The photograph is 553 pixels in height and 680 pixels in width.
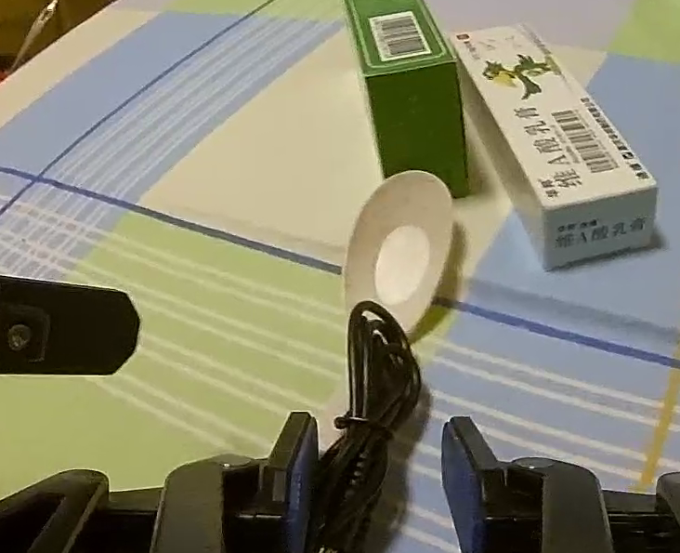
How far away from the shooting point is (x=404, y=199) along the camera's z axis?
22.5cm

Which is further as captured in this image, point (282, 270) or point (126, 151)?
point (126, 151)

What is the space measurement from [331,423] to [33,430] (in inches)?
3.83

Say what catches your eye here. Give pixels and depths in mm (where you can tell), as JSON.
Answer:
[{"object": "white spoon", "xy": [402, 256], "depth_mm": 221}, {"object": "bundled black cable", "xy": [368, 442]}]

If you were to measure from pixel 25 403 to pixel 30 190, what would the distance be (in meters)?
0.136

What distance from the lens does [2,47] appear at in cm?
106.8

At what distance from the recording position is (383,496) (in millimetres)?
166

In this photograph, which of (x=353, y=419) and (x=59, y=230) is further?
(x=59, y=230)

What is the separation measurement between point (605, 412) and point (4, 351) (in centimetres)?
14.7

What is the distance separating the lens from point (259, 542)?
90mm

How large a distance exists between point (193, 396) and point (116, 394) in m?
0.027

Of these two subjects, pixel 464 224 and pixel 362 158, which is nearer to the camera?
pixel 464 224

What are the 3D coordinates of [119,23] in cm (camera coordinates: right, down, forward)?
(-15.4, -17.4, 44.5)

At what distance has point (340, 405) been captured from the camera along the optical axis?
195 mm

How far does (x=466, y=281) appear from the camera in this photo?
220 mm

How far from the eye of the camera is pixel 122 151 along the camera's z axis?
12.51 inches

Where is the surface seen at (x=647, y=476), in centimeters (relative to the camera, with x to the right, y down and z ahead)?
(7.7, 5.1, 16.0)

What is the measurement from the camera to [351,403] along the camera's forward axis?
0.548 feet
